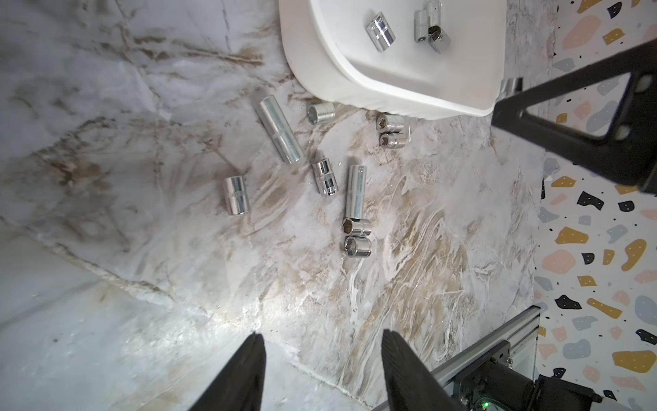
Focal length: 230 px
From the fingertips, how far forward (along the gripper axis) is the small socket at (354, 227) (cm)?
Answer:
12.6
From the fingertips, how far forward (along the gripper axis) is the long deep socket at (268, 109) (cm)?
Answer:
11.8
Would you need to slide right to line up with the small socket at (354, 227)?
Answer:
yep
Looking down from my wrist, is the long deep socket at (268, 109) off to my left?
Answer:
yep
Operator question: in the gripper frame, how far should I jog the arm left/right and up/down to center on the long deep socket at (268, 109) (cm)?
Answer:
left by 4.1, up by 7.6
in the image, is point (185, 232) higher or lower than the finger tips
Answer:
higher
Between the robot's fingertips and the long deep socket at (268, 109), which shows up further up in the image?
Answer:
the long deep socket at (268, 109)
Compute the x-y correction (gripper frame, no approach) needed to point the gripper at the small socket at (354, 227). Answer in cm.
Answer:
right by 2.8, down by 2.1
